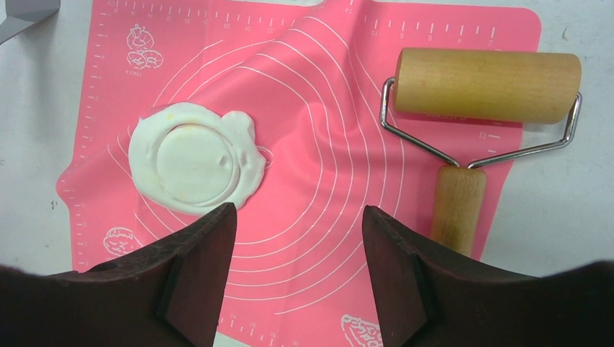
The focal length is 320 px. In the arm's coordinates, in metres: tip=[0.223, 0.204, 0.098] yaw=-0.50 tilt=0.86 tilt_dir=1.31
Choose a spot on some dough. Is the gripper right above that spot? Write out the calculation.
Dough: pixel (197, 162)
Where the gripper would land: (333, 191)
Gap right in the image ≈ -0.096 m
Gap up in the image ≈ 0.023 m
Image right, in the arm's axes = (cos(yaw), sin(yaw)) = (cos(-0.50), sin(-0.50)) = (0.878, -0.479)
Image up, in the arm's axes = (-sin(yaw), cos(yaw)) = (0.479, 0.878)
Move = gap right × image right + gap up × image up = -0.096 × (0.878, -0.479) + 0.023 × (0.479, 0.878) = (-0.073, 0.066) m
New position = tip + move = (0.223, 0.204) + (-0.073, 0.066) = (0.150, 0.270) m
Length of the move = √((-0.073)² + 0.066²) = 0.098 m
Lined up (within 0.02 m)? 0.098 ≥ 0.02, so no
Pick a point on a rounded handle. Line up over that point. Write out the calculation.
Rounded handle: pixel (461, 182)
Where the gripper would land: (333, 191)
Gap right in the image ≈ 0.084 m
Gap up in the image ≈ 0.009 m
Image right, in the arm's axes = (cos(yaw), sin(yaw)) = (cos(-0.50), sin(-0.50)) = (0.878, -0.479)
Image up, in the arm's axes = (-sin(yaw), cos(yaw)) = (0.479, 0.878)
Move = gap right × image right + gap up × image up = 0.084 × (0.878, -0.479) + 0.009 × (0.479, 0.878) = (0.078, -0.032) m
New position = tip + move = (0.223, 0.204) + (0.078, -0.032) = (0.301, 0.172) m
Length of the move = √(0.078² + (-0.032)²) = 0.084 m
Lined up to begin with (within 0.02 m)? 0.084 ≥ 0.02, so no
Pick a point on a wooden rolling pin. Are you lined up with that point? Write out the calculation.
Wooden rolling pin: pixel (482, 84)
Where the gripper would land: (333, 191)
Gap right in the image ≈ 0.092 m
Gap up in the image ≈ 0.066 m
Image right, in the arm's axes = (cos(yaw), sin(yaw)) = (cos(-0.50), sin(-0.50)) = (0.878, -0.479)
Image up, in the arm's axes = (-sin(yaw), cos(yaw)) = (0.479, 0.878)
Move = gap right × image right + gap up × image up = 0.092 × (0.878, -0.479) + 0.066 × (0.479, 0.878) = (0.112, 0.014) m
New position = tip + move = (0.223, 0.204) + (0.112, 0.014) = (0.335, 0.218) m
Length of the move = √(0.112² + 0.014²) = 0.113 m
Lined up (within 0.02 m)? 0.113 ≥ 0.02, so no
